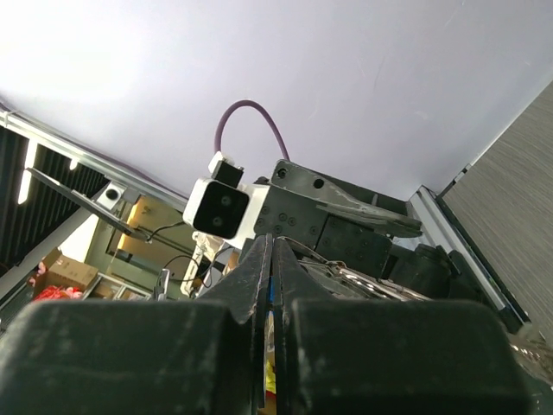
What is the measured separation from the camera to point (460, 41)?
0.572 m

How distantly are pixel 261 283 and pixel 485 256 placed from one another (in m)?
0.503

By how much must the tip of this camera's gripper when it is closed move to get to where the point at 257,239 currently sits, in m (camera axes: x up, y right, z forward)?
(0.004, -0.006, -0.007)

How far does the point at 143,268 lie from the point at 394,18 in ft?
14.831

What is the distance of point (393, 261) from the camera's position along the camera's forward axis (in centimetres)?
43.6

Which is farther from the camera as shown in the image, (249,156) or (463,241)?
(249,156)

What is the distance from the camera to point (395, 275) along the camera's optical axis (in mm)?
426

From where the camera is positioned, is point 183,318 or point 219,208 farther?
point 219,208

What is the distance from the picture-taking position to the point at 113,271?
4.265 meters

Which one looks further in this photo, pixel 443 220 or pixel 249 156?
pixel 249 156

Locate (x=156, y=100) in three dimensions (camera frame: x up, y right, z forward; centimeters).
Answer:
(20.7, -23.6, 65.6)

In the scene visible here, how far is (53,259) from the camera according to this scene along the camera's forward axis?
12.898 ft

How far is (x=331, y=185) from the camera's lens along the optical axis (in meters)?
0.222

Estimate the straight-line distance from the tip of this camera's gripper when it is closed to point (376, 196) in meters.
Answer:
0.118

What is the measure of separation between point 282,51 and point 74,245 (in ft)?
14.940

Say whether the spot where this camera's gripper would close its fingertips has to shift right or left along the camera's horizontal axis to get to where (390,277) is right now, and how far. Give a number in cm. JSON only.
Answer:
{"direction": "right", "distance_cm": 14.6}

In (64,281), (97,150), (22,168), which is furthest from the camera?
(64,281)

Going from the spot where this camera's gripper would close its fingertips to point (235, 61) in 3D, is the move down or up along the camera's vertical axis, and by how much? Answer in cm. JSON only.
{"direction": "up", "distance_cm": 28.1}

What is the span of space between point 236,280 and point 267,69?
588mm

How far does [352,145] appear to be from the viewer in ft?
2.248

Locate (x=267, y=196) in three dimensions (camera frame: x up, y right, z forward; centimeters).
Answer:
(0.8, -0.8, 25.7)

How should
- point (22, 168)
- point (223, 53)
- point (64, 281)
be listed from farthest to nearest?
point (64, 281)
point (22, 168)
point (223, 53)

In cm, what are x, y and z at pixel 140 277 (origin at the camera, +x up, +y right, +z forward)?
(-90.6, -176.0, 431.6)

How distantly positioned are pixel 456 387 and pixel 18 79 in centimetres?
85.3

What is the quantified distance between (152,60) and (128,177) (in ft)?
0.816

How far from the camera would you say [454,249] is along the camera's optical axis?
551mm

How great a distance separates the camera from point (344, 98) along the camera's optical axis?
25.08 inches
